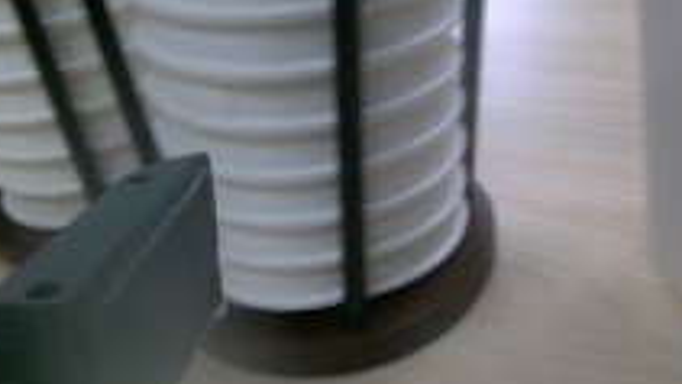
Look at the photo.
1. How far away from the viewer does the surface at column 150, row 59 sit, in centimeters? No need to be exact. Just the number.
17
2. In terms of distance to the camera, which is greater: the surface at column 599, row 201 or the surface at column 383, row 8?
surface at column 599, row 201
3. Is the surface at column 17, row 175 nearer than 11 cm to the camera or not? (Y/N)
N
